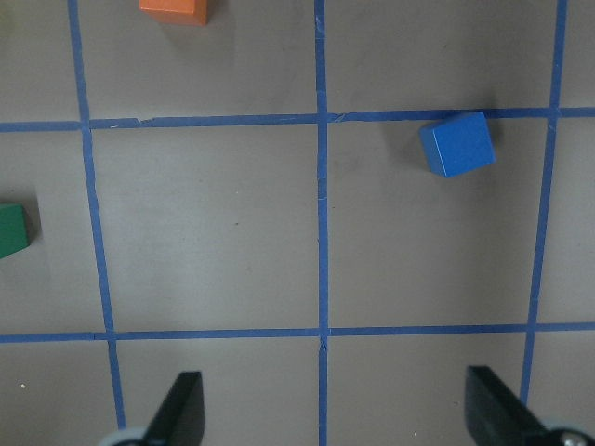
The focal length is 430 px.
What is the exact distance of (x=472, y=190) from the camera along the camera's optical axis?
462mm

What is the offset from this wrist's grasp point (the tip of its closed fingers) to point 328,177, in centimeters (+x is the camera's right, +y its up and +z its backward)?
(1.9, 10.7, -30.0)

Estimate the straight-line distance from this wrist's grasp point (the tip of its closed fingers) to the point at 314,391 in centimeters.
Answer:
38.2

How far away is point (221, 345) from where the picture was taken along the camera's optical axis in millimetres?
502

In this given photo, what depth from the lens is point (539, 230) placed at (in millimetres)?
471

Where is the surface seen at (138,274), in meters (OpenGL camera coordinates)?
(-0.179, -0.058, -0.484)

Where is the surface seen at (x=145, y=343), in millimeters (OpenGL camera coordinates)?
(-179, -140, -502)

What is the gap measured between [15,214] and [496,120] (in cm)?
51.3

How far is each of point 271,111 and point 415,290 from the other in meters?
0.252

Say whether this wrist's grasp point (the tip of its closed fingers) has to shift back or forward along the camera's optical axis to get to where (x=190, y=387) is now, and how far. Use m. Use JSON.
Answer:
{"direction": "back", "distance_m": 0.028}

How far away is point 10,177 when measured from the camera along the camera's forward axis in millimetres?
460

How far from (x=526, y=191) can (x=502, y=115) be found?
0.086 metres

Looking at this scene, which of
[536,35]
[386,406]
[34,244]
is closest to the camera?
[536,35]

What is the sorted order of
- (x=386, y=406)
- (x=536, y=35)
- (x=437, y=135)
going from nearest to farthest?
(x=437, y=135)
(x=536, y=35)
(x=386, y=406)

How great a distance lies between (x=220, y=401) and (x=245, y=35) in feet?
1.352

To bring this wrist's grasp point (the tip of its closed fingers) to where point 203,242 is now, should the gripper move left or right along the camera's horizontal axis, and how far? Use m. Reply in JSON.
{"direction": "left", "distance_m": 0.118}

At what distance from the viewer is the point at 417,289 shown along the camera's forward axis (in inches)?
19.15

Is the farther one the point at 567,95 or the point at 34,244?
the point at 34,244

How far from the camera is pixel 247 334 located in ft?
1.637

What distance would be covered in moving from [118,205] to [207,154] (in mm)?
113

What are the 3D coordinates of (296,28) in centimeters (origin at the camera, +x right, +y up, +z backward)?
(-0.3, 19.3, -42.8)

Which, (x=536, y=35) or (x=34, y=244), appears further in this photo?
(x=34, y=244)

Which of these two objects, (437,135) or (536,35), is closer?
(437,135)

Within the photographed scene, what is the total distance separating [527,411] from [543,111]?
414 mm

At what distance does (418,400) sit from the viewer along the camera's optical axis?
51.7 centimetres

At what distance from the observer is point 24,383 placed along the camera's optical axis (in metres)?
0.514

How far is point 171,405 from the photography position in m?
0.122
